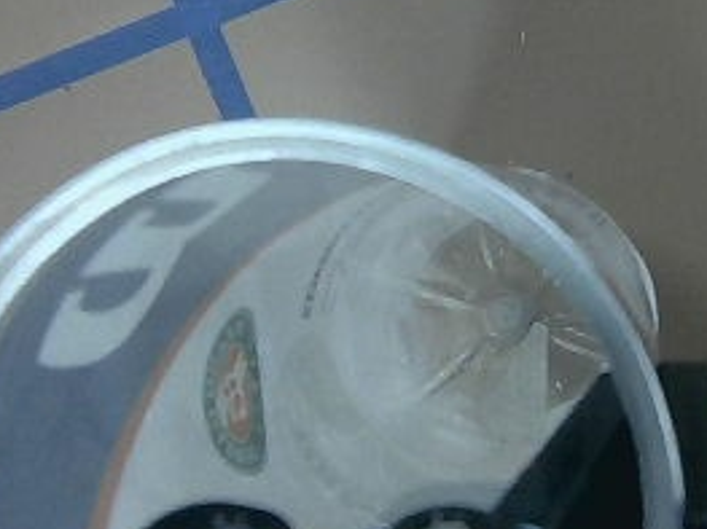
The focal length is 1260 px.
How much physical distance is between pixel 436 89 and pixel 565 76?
3.7cm

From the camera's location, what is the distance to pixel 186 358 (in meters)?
0.217

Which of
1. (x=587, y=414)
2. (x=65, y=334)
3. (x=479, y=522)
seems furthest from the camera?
(x=65, y=334)

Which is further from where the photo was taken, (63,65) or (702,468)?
(63,65)

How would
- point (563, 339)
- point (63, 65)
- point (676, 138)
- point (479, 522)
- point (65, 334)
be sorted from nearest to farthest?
1. point (479, 522)
2. point (65, 334)
3. point (563, 339)
4. point (676, 138)
5. point (63, 65)

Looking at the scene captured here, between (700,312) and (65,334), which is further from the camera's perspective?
(700,312)

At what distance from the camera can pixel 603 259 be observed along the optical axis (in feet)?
1.116

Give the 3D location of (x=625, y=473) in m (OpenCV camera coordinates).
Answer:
(0.029, 0.023, 0.135)

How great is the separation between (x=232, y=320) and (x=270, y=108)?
0.155 metres

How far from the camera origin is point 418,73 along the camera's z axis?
14.14 inches

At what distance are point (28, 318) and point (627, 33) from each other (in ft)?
0.716

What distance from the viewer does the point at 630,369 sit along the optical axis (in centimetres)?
13.8

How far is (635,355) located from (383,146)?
4.0 centimetres

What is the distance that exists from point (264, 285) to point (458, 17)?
15.1 centimetres

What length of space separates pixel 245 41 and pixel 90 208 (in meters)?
0.207

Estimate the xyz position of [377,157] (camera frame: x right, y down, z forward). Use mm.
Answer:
(3, -13, 153)

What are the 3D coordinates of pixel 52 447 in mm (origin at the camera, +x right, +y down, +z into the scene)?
(-42, 26, 192)

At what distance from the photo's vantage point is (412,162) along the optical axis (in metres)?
0.151

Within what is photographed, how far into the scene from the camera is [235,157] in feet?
0.531

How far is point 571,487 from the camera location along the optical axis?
0.126m

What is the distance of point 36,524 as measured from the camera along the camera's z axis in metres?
0.190

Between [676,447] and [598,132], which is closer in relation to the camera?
[676,447]

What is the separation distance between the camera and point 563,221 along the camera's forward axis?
1.097 feet
